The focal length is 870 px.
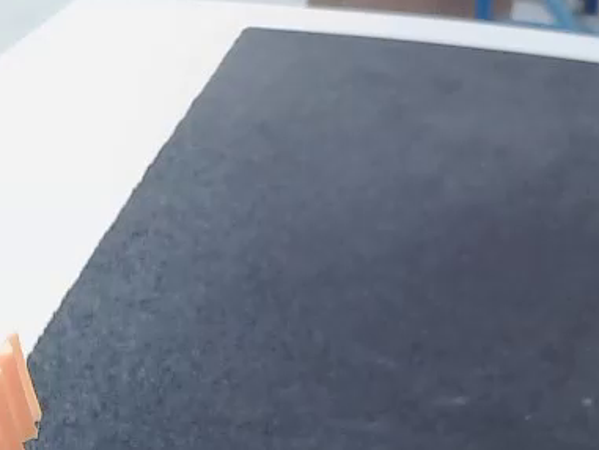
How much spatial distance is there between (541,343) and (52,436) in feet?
0.861

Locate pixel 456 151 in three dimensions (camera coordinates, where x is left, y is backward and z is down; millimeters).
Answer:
(-124, -681, -58)

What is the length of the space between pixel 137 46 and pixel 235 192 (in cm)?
36.2

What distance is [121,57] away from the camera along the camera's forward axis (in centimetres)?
87.0

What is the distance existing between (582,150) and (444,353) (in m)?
0.325

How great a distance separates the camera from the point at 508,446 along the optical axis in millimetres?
386

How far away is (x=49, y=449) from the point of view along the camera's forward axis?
371 millimetres

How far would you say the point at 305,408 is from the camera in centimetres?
40.8

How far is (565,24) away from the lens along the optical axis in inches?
121.61

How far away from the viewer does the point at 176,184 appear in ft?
2.016

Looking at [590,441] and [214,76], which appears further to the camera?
[214,76]

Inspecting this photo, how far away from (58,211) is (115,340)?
160 millimetres

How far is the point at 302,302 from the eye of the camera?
0.488 metres

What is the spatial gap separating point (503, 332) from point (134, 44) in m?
0.583

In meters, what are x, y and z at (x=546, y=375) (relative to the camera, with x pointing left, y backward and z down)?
(-0.127, -0.433, 0.079)

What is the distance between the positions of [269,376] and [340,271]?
109 mm

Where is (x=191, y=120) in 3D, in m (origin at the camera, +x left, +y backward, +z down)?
(0.091, -0.719, -0.087)

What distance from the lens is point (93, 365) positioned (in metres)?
0.428

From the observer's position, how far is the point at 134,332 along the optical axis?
0.455 metres

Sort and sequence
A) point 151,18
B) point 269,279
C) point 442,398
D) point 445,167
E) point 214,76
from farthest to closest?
point 151,18 → point 214,76 → point 445,167 → point 269,279 → point 442,398

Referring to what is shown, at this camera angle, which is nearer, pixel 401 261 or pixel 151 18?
pixel 401 261

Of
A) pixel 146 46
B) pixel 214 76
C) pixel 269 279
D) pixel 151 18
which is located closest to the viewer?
pixel 269 279

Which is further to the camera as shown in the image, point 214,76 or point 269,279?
point 214,76
